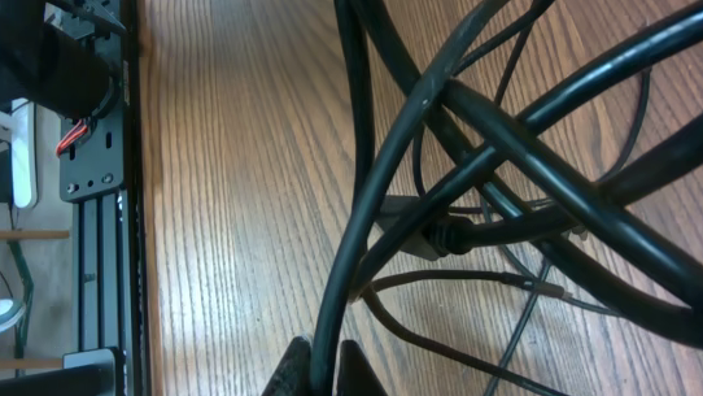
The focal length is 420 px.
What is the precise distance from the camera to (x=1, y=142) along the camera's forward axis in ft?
4.881

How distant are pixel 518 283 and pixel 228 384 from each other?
220 millimetres

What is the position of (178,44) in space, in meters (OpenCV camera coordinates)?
(-0.167, -0.147, 0.399)

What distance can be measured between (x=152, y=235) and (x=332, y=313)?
32.6 centimetres

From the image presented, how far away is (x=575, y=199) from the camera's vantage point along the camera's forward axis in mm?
70

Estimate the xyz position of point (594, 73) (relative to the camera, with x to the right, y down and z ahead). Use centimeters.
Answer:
(4.1, -2.1, 7.2)

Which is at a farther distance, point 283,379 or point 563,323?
point 563,323

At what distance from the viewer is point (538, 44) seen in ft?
1.021

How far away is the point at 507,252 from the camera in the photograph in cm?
28.2

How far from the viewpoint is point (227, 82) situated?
37.3 cm

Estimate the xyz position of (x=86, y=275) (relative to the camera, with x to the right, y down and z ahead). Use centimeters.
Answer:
(-22.1, 6.5, 33.9)

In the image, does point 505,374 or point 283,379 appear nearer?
point 283,379

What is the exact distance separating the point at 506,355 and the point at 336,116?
0.211 m

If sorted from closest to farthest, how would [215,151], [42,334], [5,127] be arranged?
[215,151], [42,334], [5,127]

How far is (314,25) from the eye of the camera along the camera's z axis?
365 mm

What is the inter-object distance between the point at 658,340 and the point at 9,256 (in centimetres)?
173.7

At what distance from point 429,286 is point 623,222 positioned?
0.756 ft

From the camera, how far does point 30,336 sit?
1.276 metres

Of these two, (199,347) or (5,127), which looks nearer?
(199,347)

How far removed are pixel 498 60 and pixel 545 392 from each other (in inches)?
8.99

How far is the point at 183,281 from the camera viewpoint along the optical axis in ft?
1.110

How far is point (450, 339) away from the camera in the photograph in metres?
0.279

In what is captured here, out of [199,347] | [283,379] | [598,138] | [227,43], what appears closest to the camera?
[283,379]
